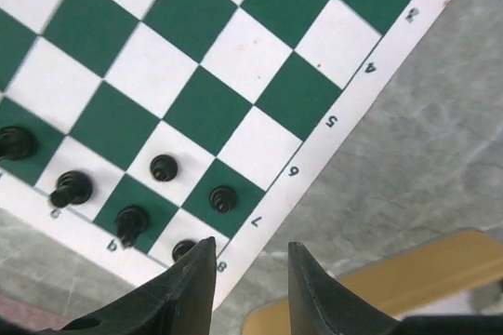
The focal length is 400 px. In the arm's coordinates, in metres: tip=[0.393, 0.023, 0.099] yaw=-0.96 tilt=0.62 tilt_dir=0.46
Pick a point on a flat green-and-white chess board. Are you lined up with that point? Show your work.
Flat green-and-white chess board: at (114, 120)
Spot straight below the gripper: (240, 187)
Gap right in the picture ≈ -0.070 m
Gap up in the picture ≈ 0.040 m
Picture right, in the arm's axes = (cos(yaw), sin(yaw)) = (cos(-0.96), sin(-0.96)) = (0.574, -0.819)
Picture up, in the arm's axes = (-sin(yaw), cos(yaw)) = (0.819, 0.574)
Move = gap right × picture right + gap up × picture up = -0.070 × (0.574, -0.819) + 0.040 × (0.819, 0.574) = (-0.007, 0.080) m
New position = tip + move = (0.393, 0.023) + (-0.007, 0.080) = (0.386, 0.103) m
Length of the move = √((-0.007)² + 0.080²) = 0.080 m
Lined up (within 0.02 m)? 0.080 ≥ 0.02, so no
